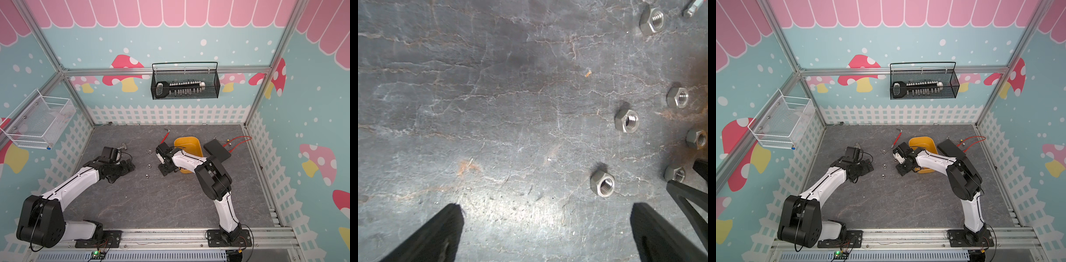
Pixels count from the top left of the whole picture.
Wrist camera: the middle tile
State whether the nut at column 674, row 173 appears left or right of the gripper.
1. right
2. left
1.

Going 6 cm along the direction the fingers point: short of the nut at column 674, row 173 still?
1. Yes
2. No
1.

